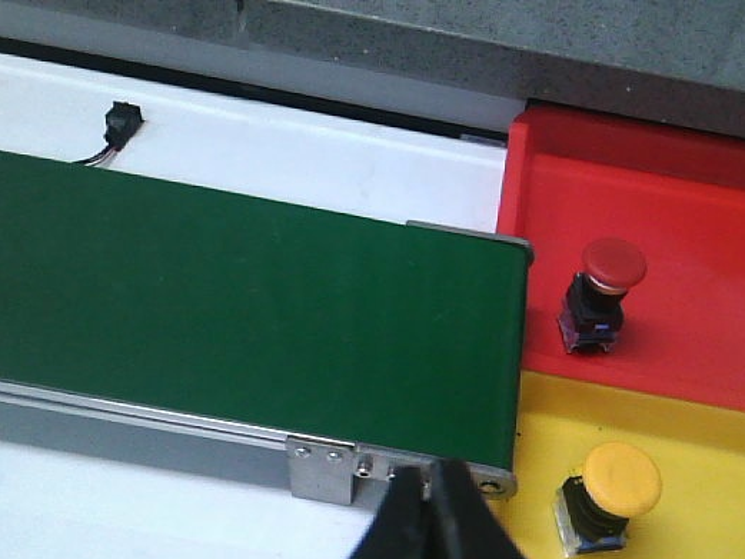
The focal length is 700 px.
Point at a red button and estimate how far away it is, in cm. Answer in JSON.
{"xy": [614, 260], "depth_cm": 41.1}
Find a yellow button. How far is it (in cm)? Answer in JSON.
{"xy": [621, 475], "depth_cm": 33.5}
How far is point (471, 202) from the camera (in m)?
0.538
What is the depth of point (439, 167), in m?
0.556
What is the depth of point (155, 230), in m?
0.401
